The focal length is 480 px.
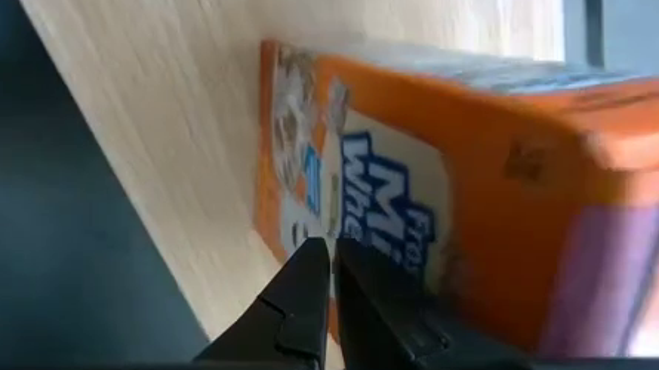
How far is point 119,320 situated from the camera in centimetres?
21.5

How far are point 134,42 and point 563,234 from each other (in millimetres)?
127

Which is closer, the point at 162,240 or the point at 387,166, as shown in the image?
the point at 387,166

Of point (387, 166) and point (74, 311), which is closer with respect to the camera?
point (387, 166)

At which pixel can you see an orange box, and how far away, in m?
(489, 170), 0.075 m

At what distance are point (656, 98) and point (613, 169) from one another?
0.90 inches

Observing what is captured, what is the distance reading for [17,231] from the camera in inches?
7.18

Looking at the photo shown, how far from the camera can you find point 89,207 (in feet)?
0.63

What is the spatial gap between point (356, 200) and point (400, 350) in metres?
0.05

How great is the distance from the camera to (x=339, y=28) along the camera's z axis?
0.17 metres

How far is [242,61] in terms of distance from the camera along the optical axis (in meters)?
0.16

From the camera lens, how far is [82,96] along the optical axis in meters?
0.14

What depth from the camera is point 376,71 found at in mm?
99

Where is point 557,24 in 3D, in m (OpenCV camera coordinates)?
(0.099, -0.070, 0.218)

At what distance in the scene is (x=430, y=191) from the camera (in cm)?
8.8

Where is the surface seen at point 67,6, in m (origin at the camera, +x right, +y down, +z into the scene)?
(-0.074, -0.050, 0.130)

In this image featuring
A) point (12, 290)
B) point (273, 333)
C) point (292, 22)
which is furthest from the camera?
point (12, 290)

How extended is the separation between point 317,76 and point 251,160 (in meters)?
0.06
